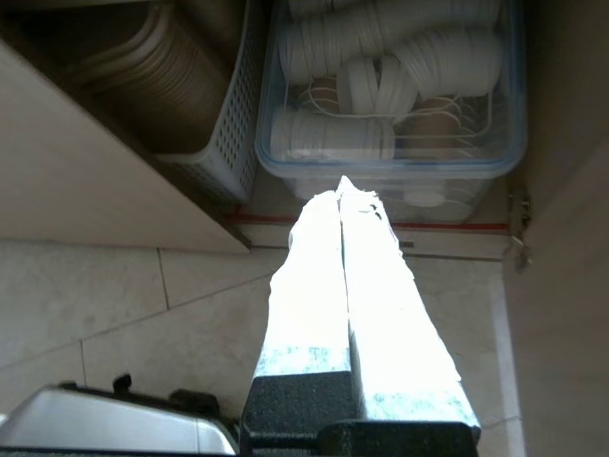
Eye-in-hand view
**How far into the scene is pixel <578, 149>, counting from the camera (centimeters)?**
37.6 cm.

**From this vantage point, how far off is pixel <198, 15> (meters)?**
0.574 m.

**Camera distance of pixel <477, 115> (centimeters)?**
55.0 cm.

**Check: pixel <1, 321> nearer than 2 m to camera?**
Yes.

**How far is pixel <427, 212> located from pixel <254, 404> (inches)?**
23.6 in.

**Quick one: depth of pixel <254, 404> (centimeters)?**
7.2 cm.

